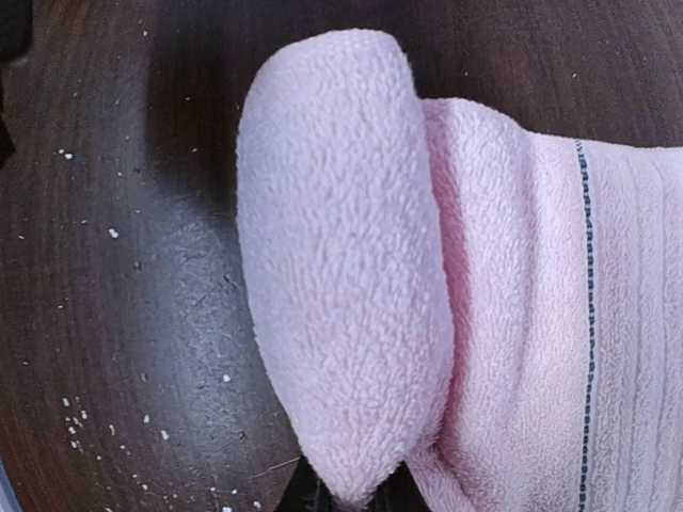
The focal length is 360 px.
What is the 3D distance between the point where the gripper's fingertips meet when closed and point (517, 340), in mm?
55

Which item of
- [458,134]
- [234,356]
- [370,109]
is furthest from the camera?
[234,356]

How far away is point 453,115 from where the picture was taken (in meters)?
0.091

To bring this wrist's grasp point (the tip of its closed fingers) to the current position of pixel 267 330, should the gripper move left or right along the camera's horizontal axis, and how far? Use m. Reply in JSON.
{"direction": "left", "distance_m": 0.017}

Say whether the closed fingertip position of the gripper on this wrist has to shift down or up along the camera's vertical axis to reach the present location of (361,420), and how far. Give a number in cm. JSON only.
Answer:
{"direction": "up", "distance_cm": 2.3}

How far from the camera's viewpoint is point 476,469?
0.093 metres

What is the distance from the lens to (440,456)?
9.5cm

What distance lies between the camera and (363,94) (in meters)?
0.063

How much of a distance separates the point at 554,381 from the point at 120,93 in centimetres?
19.7

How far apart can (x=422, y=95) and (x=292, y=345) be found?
0.090 meters

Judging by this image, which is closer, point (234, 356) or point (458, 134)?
point (458, 134)

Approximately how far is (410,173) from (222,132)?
3.22 inches

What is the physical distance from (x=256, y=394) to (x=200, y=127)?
9.7 centimetres

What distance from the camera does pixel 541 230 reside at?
9.4cm

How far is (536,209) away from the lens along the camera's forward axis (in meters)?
0.093

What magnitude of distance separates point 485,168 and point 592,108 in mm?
63

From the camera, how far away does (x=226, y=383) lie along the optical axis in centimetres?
11.6

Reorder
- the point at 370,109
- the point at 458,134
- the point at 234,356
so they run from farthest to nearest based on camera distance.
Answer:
1. the point at 234,356
2. the point at 458,134
3. the point at 370,109

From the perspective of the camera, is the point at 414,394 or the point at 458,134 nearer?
the point at 414,394

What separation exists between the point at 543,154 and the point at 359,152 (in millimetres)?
67

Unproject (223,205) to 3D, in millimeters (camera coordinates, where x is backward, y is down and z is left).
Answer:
(-118, -16, 42)

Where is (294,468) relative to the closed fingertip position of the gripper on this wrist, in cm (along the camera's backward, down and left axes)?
(-2.1, 2.2, 2.0)

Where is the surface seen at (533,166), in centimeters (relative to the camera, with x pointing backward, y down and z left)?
(-9.4, -2.5, -5.4)

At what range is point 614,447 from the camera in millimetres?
89

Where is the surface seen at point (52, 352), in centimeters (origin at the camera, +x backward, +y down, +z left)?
(-12.7, 4.6, 13.8)

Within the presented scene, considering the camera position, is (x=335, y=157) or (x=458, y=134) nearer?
(x=335, y=157)

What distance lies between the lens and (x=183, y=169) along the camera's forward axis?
120mm
